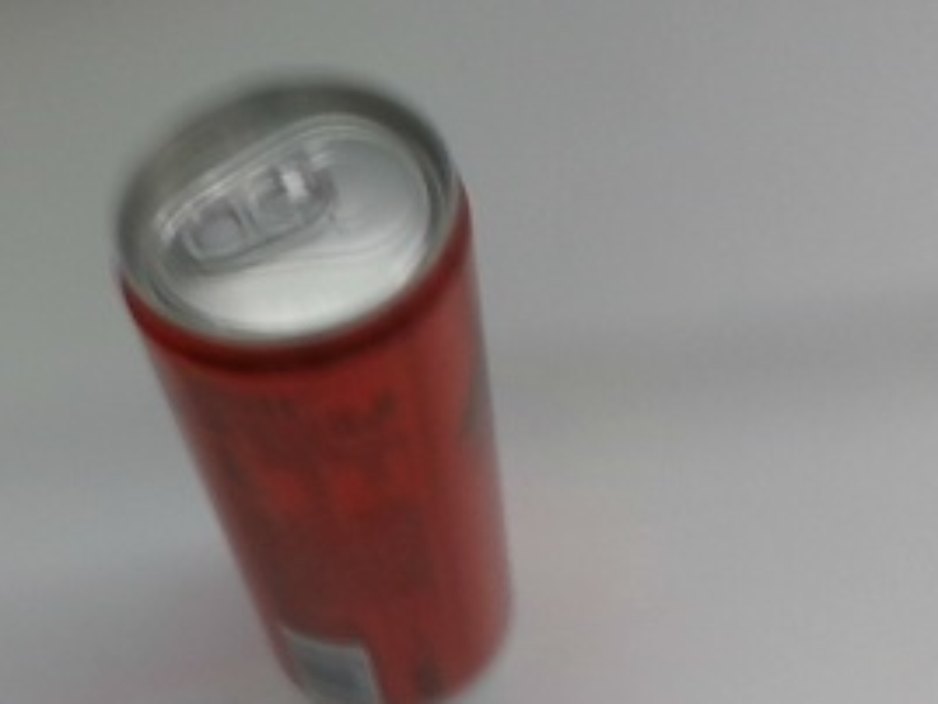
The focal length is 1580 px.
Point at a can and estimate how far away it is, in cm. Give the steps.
Position in the image: (299, 211)
Edge pixels: (193, 459), (480, 338)
Size in the image = √((480 - 193)² + (459 - 338)²) = 311 px
Physical size ≈ 5.1 cm
Depth = focal length × physical size / size in the image = 1580 × 5.1 / 311 = 25.9 cm
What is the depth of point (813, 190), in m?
0.407
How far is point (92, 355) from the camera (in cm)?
42.7
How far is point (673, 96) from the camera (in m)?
0.434
